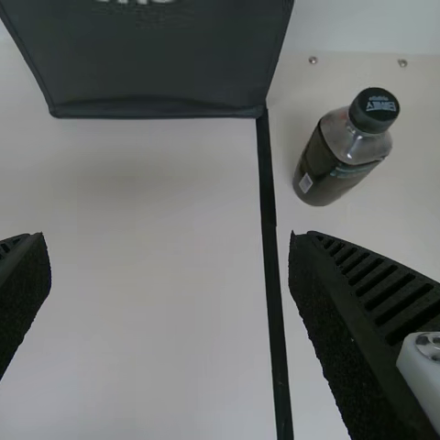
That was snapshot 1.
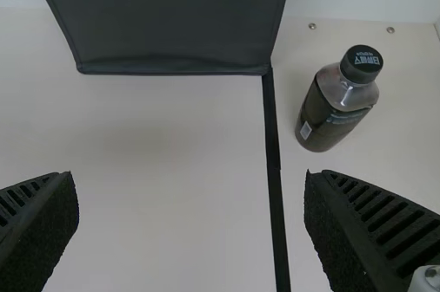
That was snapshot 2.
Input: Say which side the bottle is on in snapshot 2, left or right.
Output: Right
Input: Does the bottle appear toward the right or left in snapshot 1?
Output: Right
